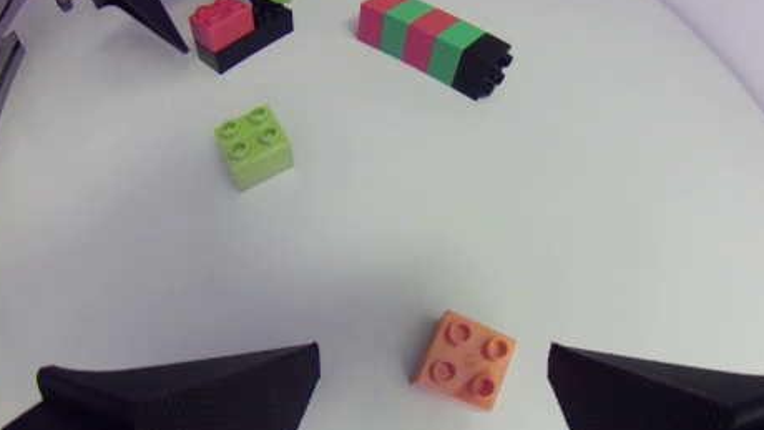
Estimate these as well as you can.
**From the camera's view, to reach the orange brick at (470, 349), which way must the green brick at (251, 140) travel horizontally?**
right

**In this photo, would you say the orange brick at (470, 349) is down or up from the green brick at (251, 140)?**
down

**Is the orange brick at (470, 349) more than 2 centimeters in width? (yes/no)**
yes

